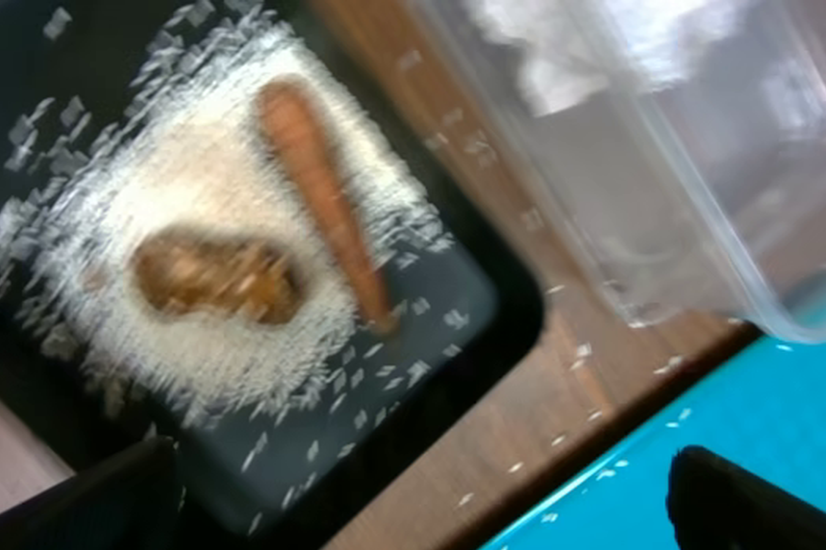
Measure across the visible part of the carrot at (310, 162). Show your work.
True size ≈ 10.9 cm
Edge pixels: (268, 83), (388, 308)
Size in pixels = √((388 − 268)² + (308 − 83)²) = 255 px
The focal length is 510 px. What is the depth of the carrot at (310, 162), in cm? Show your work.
Distance = focal length × true size ÷ size in pixels = 510 × 10.9 ÷ 255 = 21.8 cm
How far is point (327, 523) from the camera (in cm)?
24.1
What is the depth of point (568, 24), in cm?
21.6
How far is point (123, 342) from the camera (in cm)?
22.2
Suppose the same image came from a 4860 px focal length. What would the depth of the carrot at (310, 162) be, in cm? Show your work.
Distance = focal length × true size ÷ size in pixels = 4860 × 10.9 ÷ 255 = 207.7 cm
